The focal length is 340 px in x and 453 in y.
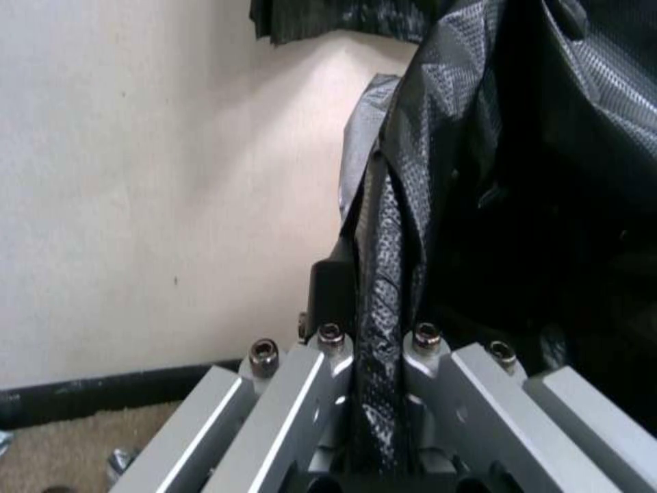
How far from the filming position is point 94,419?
41.1cm

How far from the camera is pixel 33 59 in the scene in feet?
0.748

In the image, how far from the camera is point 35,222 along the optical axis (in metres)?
0.289

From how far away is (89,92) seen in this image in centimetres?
25.1

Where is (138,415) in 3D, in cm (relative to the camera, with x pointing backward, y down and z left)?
(-42.5, 16.2, 24.4)

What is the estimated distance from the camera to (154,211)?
12.53 inches

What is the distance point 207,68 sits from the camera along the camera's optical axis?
0.268m

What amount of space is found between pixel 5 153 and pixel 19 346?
182 millimetres

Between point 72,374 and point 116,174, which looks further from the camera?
point 72,374

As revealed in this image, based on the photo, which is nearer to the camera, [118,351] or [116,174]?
[116,174]

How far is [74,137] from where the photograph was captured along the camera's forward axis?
10.40 inches

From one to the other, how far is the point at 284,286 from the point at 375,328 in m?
0.319

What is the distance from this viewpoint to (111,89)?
0.837ft

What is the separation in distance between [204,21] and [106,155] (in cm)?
12.1

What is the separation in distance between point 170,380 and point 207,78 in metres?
0.301

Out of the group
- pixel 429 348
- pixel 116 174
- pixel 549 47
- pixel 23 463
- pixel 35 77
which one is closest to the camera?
pixel 429 348

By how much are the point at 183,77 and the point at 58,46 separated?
81mm

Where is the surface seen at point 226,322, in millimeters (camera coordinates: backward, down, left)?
(-417, 70, 127)

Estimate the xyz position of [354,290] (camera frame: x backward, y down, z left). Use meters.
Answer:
(-0.117, 0.011, -0.009)

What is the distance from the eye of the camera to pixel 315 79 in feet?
0.975

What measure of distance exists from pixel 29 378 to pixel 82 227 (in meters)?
0.184

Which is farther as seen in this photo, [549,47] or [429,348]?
[549,47]

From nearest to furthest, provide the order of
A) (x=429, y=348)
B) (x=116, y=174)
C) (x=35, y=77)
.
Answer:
(x=429, y=348), (x=35, y=77), (x=116, y=174)
